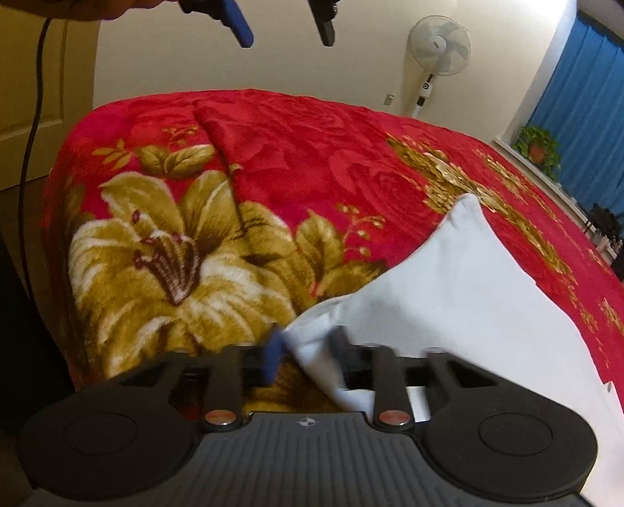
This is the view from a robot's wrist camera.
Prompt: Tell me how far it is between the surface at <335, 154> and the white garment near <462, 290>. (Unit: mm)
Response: 239 millimetres

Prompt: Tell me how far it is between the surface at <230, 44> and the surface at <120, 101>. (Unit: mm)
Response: 1005 millimetres

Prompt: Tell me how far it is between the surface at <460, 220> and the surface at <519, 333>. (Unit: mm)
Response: 118 millimetres

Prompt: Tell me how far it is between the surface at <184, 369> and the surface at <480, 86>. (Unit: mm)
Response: 2252 millimetres

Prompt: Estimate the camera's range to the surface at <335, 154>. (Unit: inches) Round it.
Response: 14 inches

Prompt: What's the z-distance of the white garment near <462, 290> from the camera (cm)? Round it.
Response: 19 centimetres

